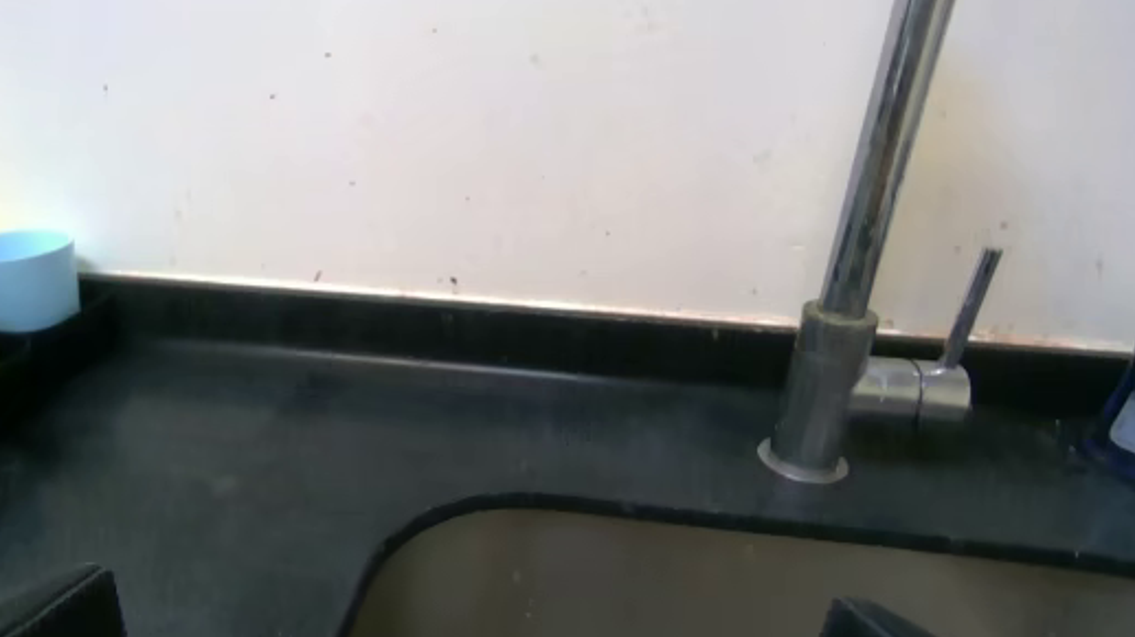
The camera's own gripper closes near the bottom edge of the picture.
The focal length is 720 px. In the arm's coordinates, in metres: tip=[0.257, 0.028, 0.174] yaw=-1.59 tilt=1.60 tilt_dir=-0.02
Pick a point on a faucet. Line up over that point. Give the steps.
Faucet: pixel (890, 143)
Spot straight below the gripper: below the picture
Gap right in the picture ≈ 0.185 m
Gap up in the picture ≈ 0.266 m
Picture right, in the arm's axes = (cos(yaw), sin(yaw)) = (cos(-1.59), sin(-1.59)) = (-0.019, -1.000)
Picture up, in the arm's axes = (-sin(yaw), cos(yaw)) = (1.000, -0.019)
Move = gap right × picture right + gap up × picture up = 0.185 × (-0.019, -1.000) + 0.266 × (1.000, -0.019) = (0.262, -0.190) m
New position = tip + move = (0.257, 0.028) + (0.262, -0.190) = (0.519, -0.162) m
Length of the move = √(0.262² + (-0.190)²) = 0.324 m
Already lined up (within 0.02 m)? 0.324 ≥ 0.02, so no
